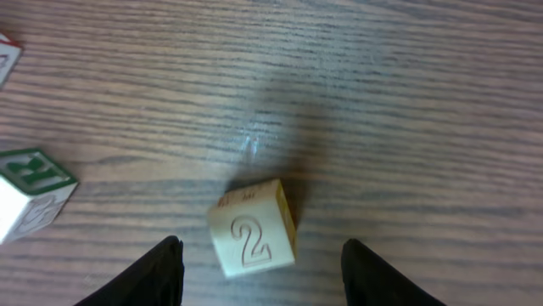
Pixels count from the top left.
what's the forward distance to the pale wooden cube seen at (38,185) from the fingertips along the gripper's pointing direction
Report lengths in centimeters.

Roughly 3.6 cm.

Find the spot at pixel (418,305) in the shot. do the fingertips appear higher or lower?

Higher.

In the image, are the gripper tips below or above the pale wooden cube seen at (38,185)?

Below.

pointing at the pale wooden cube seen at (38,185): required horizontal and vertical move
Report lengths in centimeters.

Left 10.7 cm; up 0.4 cm.

